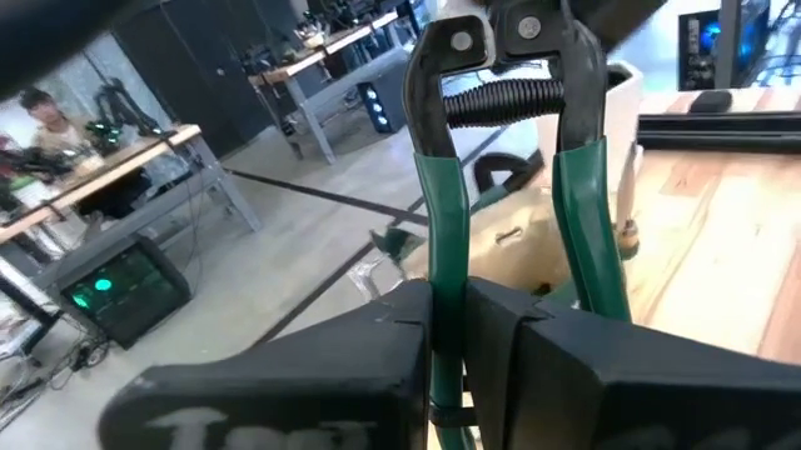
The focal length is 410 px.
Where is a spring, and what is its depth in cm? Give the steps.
Location: (505, 101)
Edge pixels: (447, 113), (562, 90)
Apparent size = sqrt((562 - 447)**2 + (113 - 90)**2) = 117 px
Actual size ~ 2.9 cm
Depth = focal length * actual size / apparent size = 410 * 2.9 / 117 = 10.2 cm
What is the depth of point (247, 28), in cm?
423.5
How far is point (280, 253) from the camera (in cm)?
259.3
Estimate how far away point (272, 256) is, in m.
2.590
